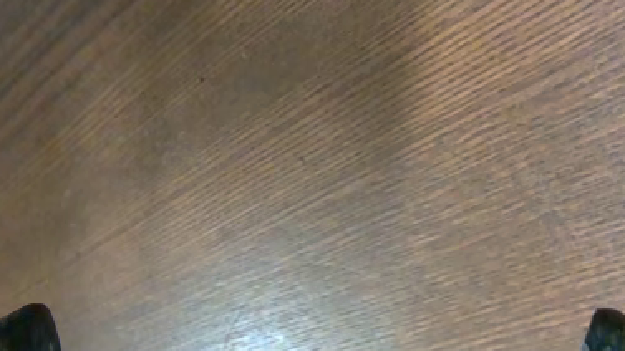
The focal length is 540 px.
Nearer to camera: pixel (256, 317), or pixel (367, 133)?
Pixel (367, 133)
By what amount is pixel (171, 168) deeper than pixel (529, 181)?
2.5 inches
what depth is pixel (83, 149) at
10.0 inches
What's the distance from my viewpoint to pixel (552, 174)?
6.5 inches
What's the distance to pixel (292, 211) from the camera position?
8.4 inches
